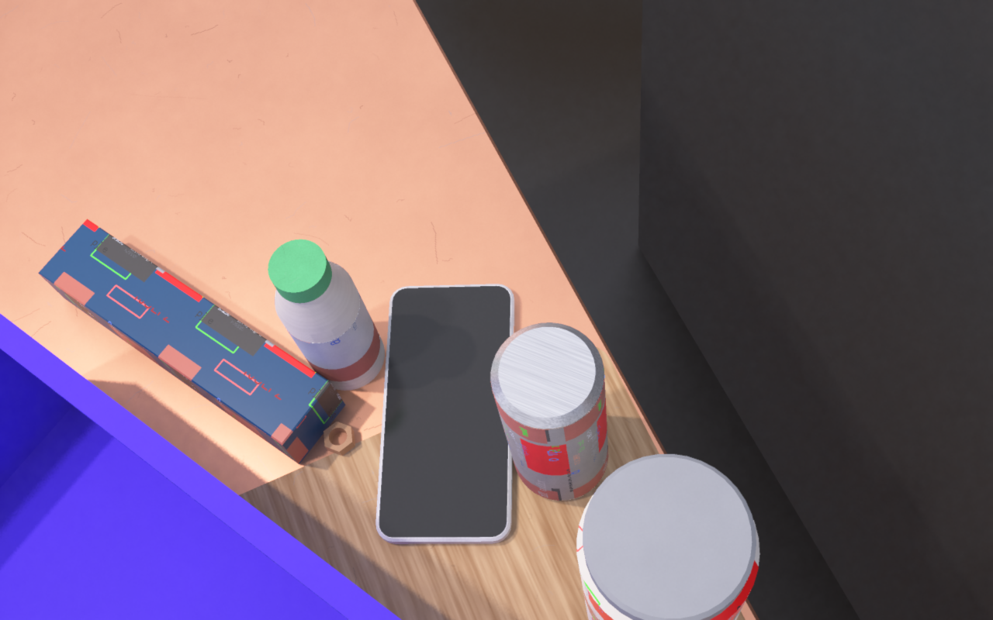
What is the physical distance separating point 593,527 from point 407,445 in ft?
0.652

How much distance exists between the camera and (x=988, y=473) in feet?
3.058

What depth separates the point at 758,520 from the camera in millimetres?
1541

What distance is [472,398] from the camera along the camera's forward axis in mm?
681

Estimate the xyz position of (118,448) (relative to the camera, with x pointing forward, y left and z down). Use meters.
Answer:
(0.696, 0.222, 0.081)

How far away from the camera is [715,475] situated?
50.1 cm

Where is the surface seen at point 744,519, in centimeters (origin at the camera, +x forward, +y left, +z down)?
(49.2, -10.3, 8.7)

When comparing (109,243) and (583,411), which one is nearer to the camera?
(583,411)

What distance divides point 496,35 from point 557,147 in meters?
0.235

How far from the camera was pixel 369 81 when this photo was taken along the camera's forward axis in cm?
78.9

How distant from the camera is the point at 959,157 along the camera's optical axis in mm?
764

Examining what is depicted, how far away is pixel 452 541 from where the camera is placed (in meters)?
0.650

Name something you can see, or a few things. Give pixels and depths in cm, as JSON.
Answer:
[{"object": "nut", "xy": [336, 430], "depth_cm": 68.5}, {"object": "phone", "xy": [444, 418], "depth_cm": 67.8}]

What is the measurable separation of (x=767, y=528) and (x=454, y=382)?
3.145 feet

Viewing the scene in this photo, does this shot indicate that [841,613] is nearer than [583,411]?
No

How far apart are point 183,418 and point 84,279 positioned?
102 millimetres

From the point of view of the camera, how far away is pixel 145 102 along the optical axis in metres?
0.801
